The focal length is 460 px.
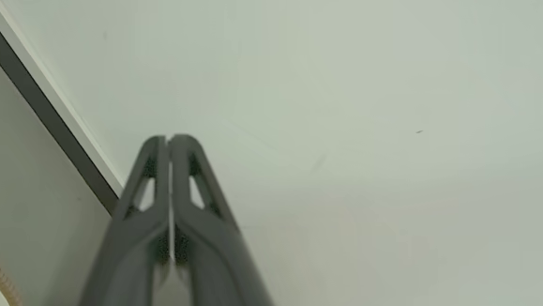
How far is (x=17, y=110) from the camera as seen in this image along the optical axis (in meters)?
0.708

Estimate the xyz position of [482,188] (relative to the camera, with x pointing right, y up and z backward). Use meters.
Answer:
(0.356, -0.057, -0.905)

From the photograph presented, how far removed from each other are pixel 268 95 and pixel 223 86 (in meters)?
0.074

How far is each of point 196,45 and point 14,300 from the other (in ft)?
1.417

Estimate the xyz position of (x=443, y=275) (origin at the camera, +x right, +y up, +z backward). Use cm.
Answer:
(34.2, -24.9, -107.1)

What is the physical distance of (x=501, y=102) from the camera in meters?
0.784

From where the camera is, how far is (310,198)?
3.000 ft

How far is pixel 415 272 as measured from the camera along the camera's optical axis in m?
1.064

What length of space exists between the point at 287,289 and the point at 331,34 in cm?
64.3

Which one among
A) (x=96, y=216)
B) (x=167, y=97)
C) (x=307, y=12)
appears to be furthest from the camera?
(x=96, y=216)

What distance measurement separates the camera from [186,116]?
0.776 m

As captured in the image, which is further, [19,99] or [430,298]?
[430,298]

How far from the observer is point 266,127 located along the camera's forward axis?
79.8 cm

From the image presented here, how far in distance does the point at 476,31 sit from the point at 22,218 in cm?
72.9

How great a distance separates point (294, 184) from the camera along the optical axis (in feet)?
2.912

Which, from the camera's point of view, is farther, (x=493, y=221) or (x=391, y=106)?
(x=493, y=221)

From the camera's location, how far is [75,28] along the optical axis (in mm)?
652

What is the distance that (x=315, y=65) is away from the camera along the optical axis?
0.723 metres

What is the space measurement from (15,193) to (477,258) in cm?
88.8

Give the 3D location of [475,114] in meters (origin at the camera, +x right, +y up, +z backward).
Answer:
(0.310, 0.062, -0.799)

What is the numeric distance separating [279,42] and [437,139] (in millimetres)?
317

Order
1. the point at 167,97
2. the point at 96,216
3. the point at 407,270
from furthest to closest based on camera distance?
the point at 407,270
the point at 96,216
the point at 167,97
